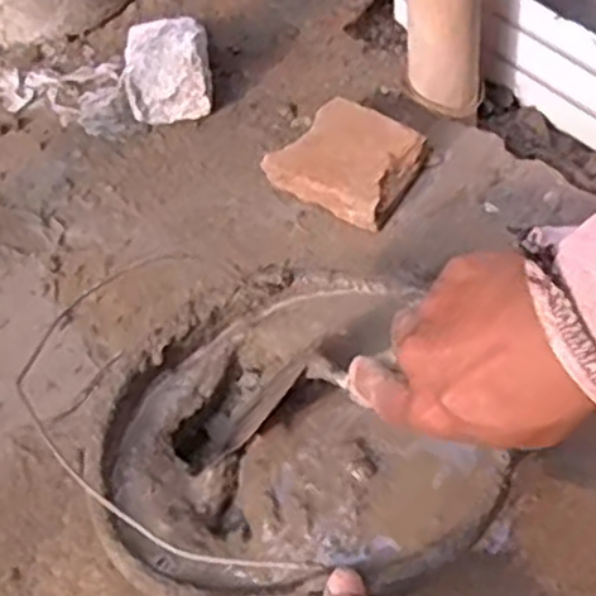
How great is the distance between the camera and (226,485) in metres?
0.525

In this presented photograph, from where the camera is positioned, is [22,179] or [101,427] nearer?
[101,427]

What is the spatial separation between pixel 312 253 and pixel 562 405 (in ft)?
1.538

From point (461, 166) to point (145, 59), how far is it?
310 millimetres

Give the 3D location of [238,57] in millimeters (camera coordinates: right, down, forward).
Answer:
(-63, -251, 899)

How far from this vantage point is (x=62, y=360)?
0.740m

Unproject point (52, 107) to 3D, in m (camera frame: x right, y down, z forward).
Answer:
(-0.247, -0.191, 0.877)

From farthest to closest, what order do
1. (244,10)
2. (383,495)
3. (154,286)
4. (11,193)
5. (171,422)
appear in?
(244,10) → (11,193) → (154,286) → (171,422) → (383,495)

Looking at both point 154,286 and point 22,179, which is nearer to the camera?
point 154,286

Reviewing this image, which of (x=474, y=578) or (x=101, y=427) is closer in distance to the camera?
(x=101, y=427)

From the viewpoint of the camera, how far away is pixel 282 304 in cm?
56.9

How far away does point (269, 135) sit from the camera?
0.838 m

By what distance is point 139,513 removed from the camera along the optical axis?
20.14 inches

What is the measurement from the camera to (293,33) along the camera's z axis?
0.909 metres

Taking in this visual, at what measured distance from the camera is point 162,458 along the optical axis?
0.538m

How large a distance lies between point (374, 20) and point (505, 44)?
0.531ft

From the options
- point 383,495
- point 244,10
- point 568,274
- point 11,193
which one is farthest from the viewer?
point 244,10

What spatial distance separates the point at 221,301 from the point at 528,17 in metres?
0.451

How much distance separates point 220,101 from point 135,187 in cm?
12.5

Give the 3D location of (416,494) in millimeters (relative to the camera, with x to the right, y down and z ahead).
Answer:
(66, 110, 487)

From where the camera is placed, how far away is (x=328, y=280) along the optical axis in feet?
1.853

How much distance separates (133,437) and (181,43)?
407 millimetres

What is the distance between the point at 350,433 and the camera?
1.666 feet
